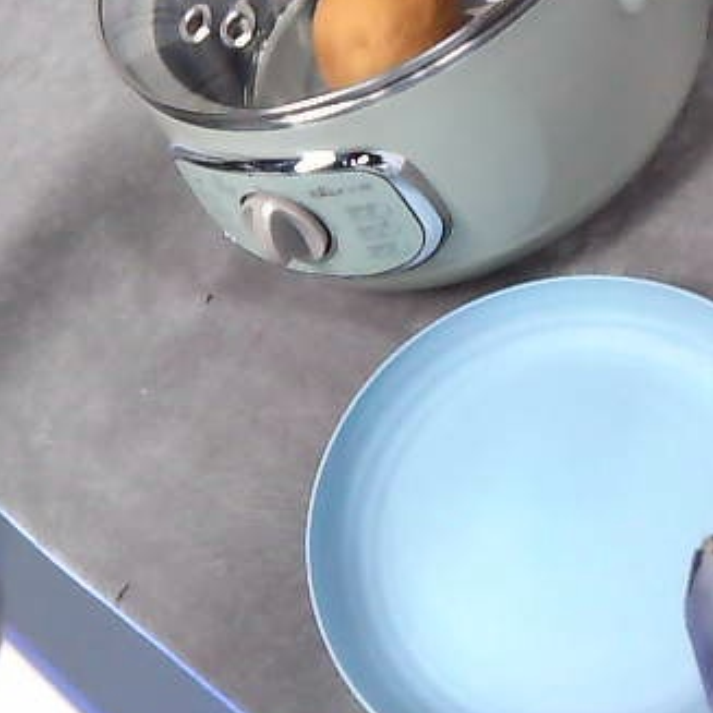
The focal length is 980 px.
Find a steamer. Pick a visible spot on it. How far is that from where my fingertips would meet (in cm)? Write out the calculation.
Where the fingertips would meet: pixel (347, 574), depth ≈ 13.4 cm
Steamer: pixel (504, 127), depth ≈ 35.8 cm
Ahead = object depth − fingertip depth = 35.8 − 13.4 = 22.4 cm
Right of the fingertips ≈ 5.7 cm
Down from the fingertips ≈ -12.0 cm
Straight-line distance = √(ahead² + right² + down²) = √(22.4² + 5.7² + (-12.0)²) = 26.0 cm
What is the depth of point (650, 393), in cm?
38.8
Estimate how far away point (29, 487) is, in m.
0.52
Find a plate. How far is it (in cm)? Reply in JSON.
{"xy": [570, 517], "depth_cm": 38.0}
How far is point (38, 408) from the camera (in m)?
0.54
